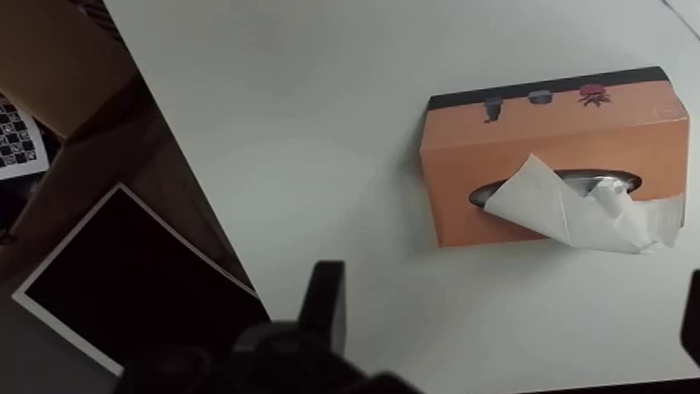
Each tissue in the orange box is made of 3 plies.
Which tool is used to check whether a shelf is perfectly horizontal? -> A spirit level
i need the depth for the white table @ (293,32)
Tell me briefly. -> 0.676 m.
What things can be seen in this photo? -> There is an orange tissue box with a tissue sticking out, a white table, a black panel with a white border, part of a black-and-white checkered sheet, and dark gripper parts.
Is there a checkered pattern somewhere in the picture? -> Yes, a black-and-white checkered pattern is partly visible at the left edge.
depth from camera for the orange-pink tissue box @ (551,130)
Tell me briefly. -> Roughly 0.555 m.
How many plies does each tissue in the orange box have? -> Each tissue has 3 plies.
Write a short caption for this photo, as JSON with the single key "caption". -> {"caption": "An orange tissue box on a white table, seen from above"}
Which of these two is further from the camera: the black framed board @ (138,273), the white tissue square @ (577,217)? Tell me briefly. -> It would be the black framed board.
